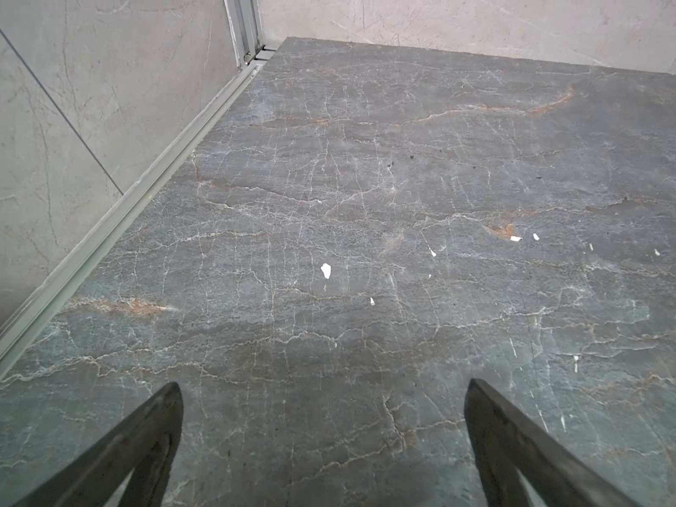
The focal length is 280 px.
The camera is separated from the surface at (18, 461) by 12.5 centimeters.
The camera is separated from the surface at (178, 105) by 32.7 centimeters.
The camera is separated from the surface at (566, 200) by 21.7 centimeters.
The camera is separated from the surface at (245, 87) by 31.0 centimeters.
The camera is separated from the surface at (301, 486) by 12.4 centimeters.
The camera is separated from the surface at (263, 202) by 21.4 centimeters.
